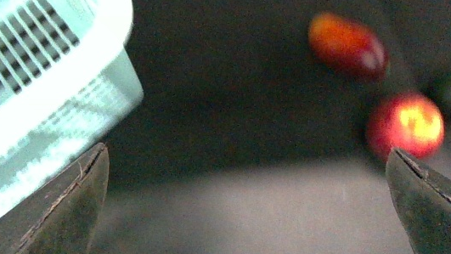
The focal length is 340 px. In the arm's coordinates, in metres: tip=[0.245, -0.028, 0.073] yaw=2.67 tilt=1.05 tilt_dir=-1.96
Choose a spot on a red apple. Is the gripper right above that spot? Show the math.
Red apple: at (406, 123)
Where the gripper would land: (263, 244)
Gap right in the image ≈ 0.163 m
Gap up in the image ≈ 0.117 m
Image right, in the arm's axes = (cos(yaw), sin(yaw)) = (cos(2.67), sin(2.67)) = (-0.891, 0.454)
Image up, in the arm's axes = (-sin(yaw), cos(yaw)) = (-0.454, -0.891)
Move = gap right × image right + gap up × image up = 0.163 × (-0.891, 0.454) + 0.117 × (-0.454, -0.891) = (-0.198, -0.030) m
New position = tip + move = (0.245, -0.028) + (-0.198, -0.030) = (0.047, -0.058) m
Length of the move = √((-0.198)² + (-0.030)²) = 0.200 m
Lined up (within 0.02 m)? 0.200 ≥ 0.02, so no
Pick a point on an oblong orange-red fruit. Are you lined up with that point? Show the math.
Oblong orange-red fruit: at (346, 45)
Where the gripper would land: (263, 244)
Gap right in the image ≈ 0.122 m
Gap up in the image ≈ 0.235 m
Image right, in the arm's axes = (cos(yaw), sin(yaw)) = (cos(2.67), sin(2.67)) = (-0.891, 0.454)
Image up, in the arm's axes = (-sin(yaw), cos(yaw)) = (-0.454, -0.891)
Move = gap right × image right + gap up × image up = 0.122 × (-0.891, 0.454) + 0.235 × (-0.454, -0.891) = (-0.215, -0.154) m
New position = tip + move = (0.245, -0.028) + (-0.215, -0.154) = (0.030, -0.182) m
Length of the move = √((-0.215)² + (-0.154)²) = 0.264 m
Lined up (within 0.02 m)? 0.264 ≥ 0.02, so no
